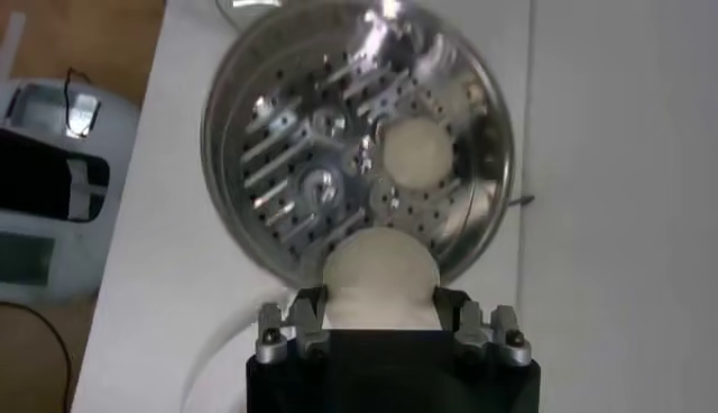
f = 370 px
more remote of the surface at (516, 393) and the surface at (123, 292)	the surface at (123, 292)
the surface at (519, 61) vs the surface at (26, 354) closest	the surface at (519, 61)
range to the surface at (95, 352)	18.1 inches
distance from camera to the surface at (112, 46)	49.1 inches
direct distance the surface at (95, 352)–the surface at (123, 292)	3.1 inches
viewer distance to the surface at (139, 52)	49.4 inches
